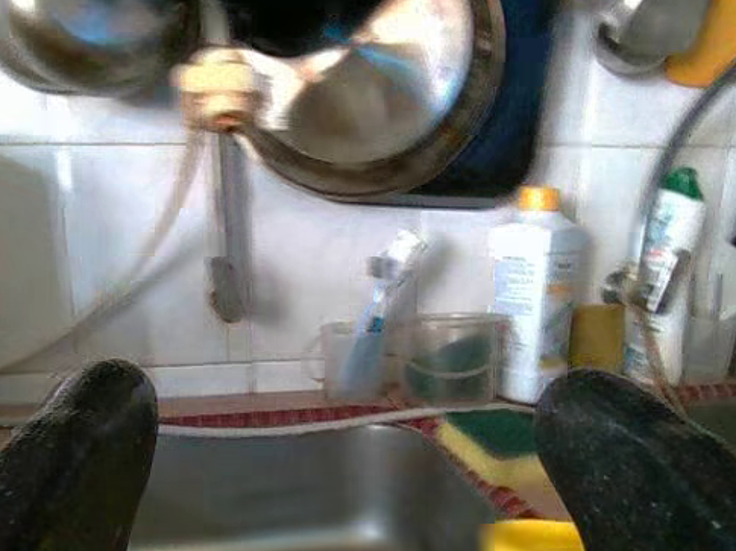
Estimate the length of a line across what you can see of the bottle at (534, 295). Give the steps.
Actual size ≈ 8.4 cm
Edge pixels: (493, 295), (575, 295)
Size in pixels = 575 − 493 = 82 px
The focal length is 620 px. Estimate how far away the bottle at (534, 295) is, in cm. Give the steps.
Distance from the camera = focal length × actual size ÷ size in pixels = 620 × 8.4 ÷ 82 = 63.5 cm
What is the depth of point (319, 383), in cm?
69.8
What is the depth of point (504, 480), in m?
0.474
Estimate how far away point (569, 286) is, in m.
0.638
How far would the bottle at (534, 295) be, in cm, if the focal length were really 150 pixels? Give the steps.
Distance from the camera = focal length × actual size ÷ size in pixels = 150 × 8.4 ÷ 82 = 15.4 cm
